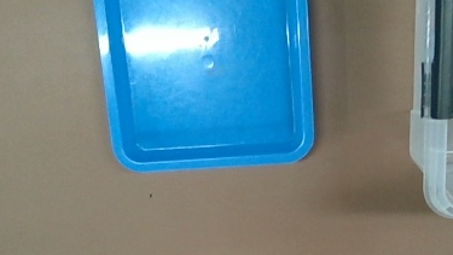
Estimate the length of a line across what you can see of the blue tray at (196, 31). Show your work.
Actual span ≈ 26.2 cm
Edges: (99, 39), (306, 23)
Span in pixels = √((306 - 99)² + (39 - 23)²) = 208 px
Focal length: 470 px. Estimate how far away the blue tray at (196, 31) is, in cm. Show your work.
Distance = focal length × actual span / span in pixels = 470 × 26.2 / 208 = 59.2 cm
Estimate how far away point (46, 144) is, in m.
0.644
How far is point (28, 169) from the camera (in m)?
0.651
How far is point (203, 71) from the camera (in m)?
0.620
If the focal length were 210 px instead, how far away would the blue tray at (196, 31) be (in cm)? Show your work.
Distance = focal length × actual span / span in pixels = 210 × 26.2 / 208 = 26.5 cm
